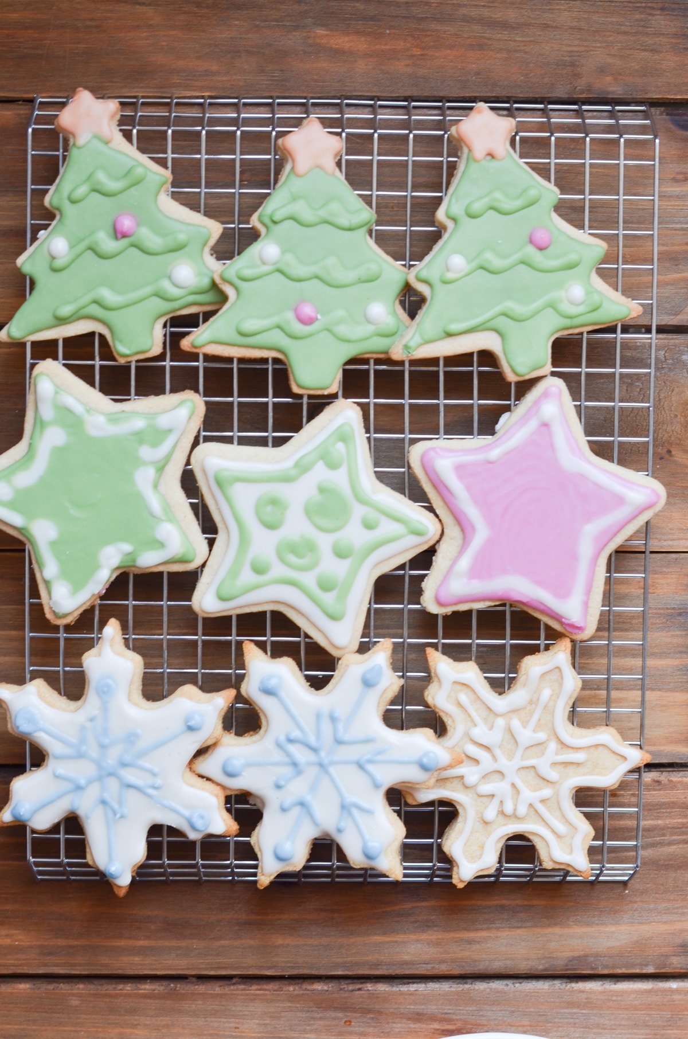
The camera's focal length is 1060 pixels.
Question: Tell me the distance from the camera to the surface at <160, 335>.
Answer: Approximately 37.9 cm

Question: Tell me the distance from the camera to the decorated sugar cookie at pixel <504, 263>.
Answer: Approximately 37.4 cm

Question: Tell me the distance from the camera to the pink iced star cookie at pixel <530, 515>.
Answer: Approximately 37.8 cm

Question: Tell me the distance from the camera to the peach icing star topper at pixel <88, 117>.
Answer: Approximately 37.5 cm

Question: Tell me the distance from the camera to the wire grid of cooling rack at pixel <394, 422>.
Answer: Approximately 39.5 cm

